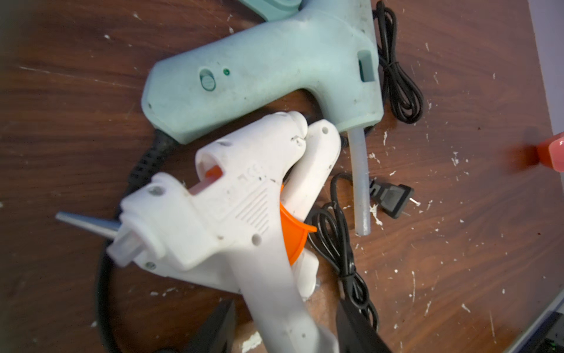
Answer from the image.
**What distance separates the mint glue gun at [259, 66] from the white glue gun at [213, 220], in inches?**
~3.1in

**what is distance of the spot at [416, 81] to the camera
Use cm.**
About 21.2cm from the camera.

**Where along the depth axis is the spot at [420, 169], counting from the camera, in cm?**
The camera is 20.3cm from the spot at [420, 169].

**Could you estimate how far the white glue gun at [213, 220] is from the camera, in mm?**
Maybe 65mm.

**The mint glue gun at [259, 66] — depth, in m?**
Approximately 0.101m.

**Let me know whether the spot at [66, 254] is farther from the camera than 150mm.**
no

